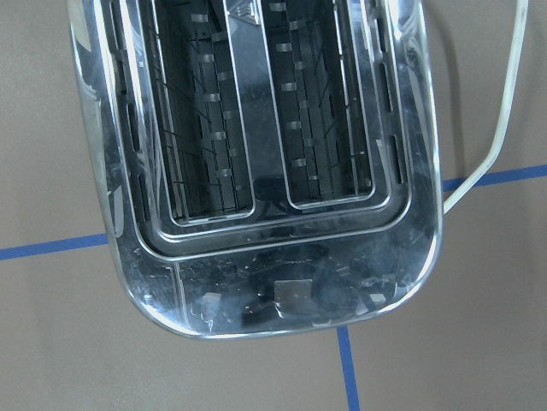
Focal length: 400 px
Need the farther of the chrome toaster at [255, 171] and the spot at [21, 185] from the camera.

the spot at [21, 185]

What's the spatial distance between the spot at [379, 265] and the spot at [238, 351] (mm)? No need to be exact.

about 233 mm

